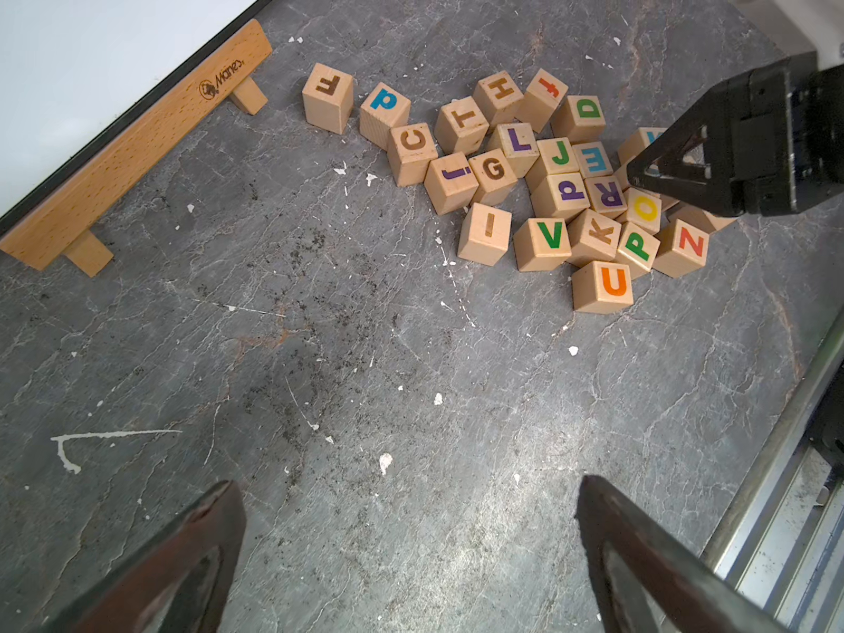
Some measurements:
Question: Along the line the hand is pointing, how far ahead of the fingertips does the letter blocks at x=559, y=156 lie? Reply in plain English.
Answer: 242mm along the approach axis.

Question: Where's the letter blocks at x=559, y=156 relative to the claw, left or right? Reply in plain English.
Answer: Looks like right.

